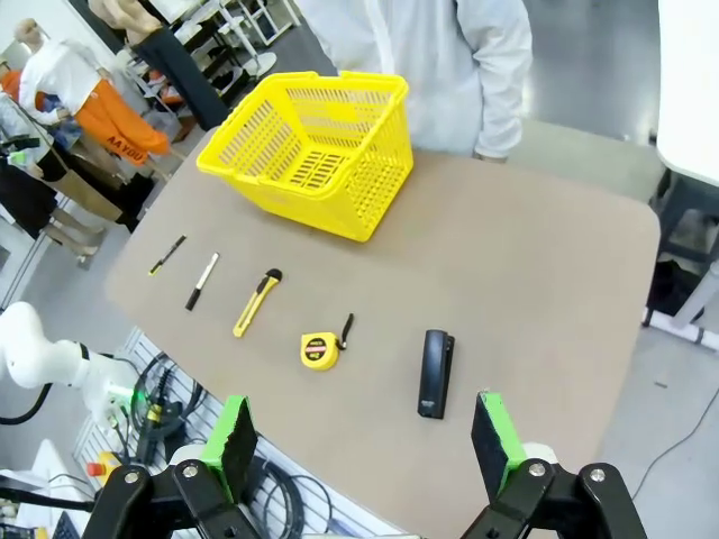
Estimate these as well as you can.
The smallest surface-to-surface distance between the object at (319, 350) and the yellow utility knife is 129 mm.
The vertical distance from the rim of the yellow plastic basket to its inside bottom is 190 mm.
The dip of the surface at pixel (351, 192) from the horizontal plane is 77°.
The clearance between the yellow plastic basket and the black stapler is 197 mm.
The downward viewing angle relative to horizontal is 54°.
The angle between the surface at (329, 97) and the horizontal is 80°.
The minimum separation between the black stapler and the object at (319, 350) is 141 mm.
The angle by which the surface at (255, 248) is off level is 0°.
